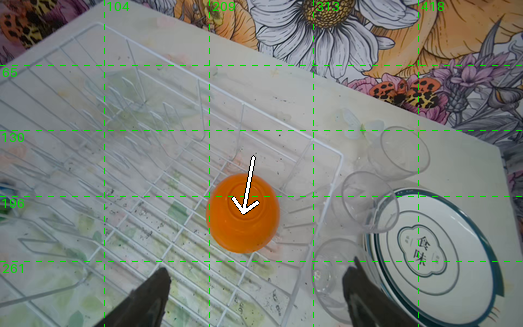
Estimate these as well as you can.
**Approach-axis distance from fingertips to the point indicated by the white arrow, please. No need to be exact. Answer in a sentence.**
Depth-wise, along the approach, the point indicated by the white arrow lies in front of the fingers by 0.13 meters.

